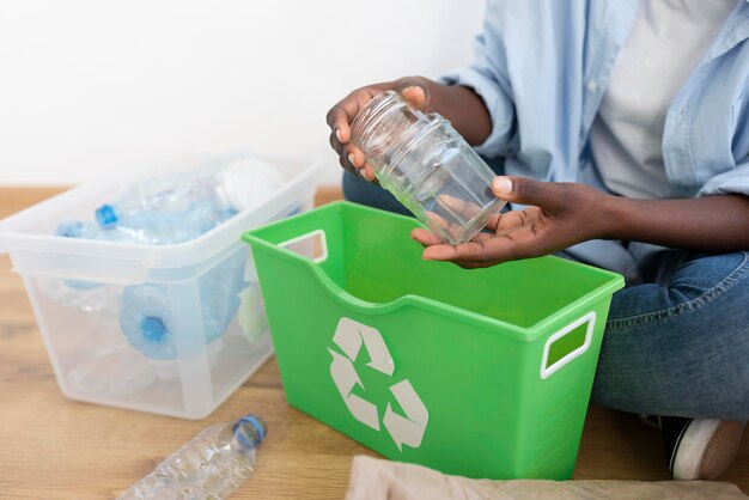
Is the green plastic bin at pixel [431, 342] or is the plastic bottle at pixel [199, 189] the farther one from the camera?
The plastic bottle.

How far into the scene is the clear glass jar at pixel [426, 166], counting from the camera? (Unit: millimetres) Roughly is fine. Spell it out.
Nine hundred sixty-nine millimetres.

Taking 700 millimetres as the threshold, is the bin handle cutout at pixel [572, 353] beyond it from the camera? Write 1 for yes and 0 for no.
1

Do you think the shirt cuff at pixel [493, 107] or the spot at pixel [746, 310] is closer to the camera?
The spot at pixel [746, 310].

Depth estimate for the spot at pixel [20, 47], please. (Unit: millimetres) Roughly is fine. Spell it out.
One thousand five hundred thirty-four millimetres.

